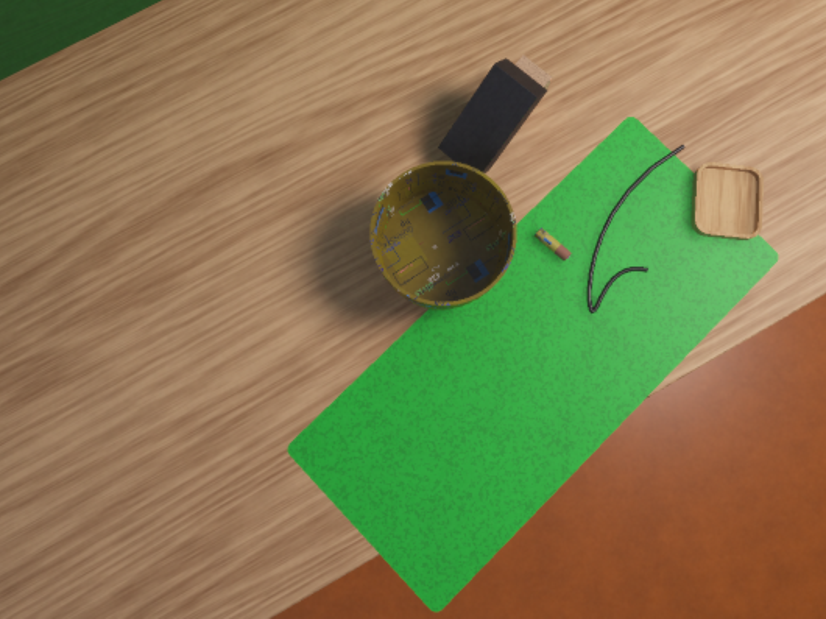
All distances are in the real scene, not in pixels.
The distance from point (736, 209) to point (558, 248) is 9.3 inches.
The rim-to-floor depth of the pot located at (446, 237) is 4.2 inches.
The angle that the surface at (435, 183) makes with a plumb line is 4°.
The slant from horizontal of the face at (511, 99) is 40°.
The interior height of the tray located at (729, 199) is 0.4 inches.
